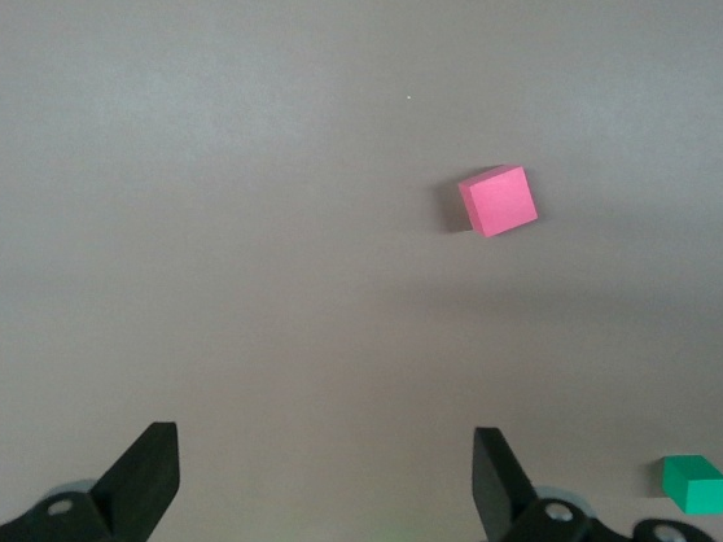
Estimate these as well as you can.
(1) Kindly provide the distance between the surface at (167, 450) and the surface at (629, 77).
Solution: 609 mm
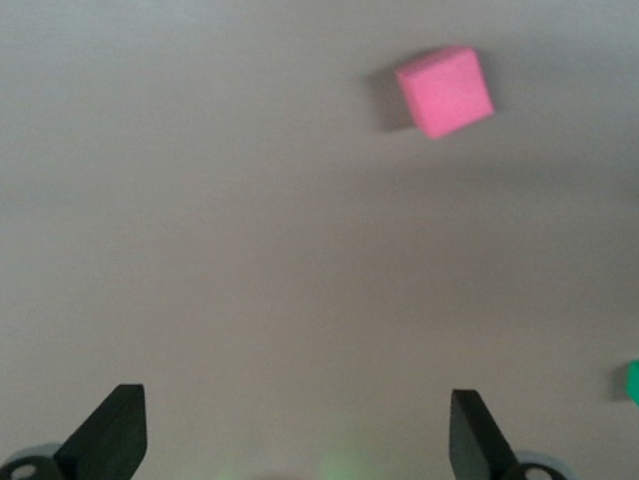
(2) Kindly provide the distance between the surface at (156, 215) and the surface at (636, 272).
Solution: 539 mm
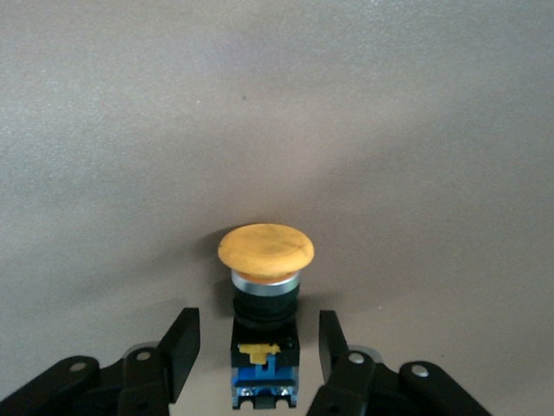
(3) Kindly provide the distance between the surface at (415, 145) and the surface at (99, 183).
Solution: 136 mm
